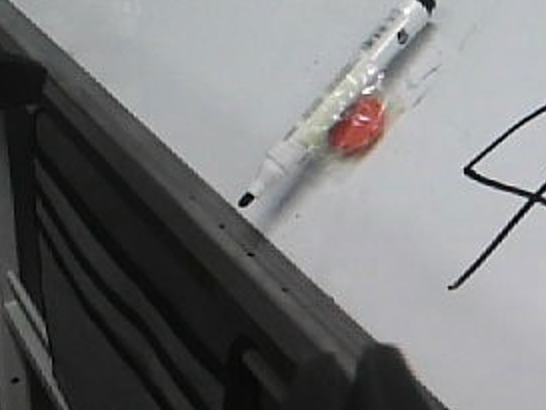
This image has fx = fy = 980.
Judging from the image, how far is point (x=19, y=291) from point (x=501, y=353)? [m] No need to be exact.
It comes to 0.91 m.
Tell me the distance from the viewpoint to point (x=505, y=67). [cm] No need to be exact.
That's 41 cm.
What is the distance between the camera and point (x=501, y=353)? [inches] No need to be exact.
Approximately 14 in.
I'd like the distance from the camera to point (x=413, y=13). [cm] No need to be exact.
44 cm, roughly.
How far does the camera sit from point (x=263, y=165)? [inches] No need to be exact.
19 in or so.
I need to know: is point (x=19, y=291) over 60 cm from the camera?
yes
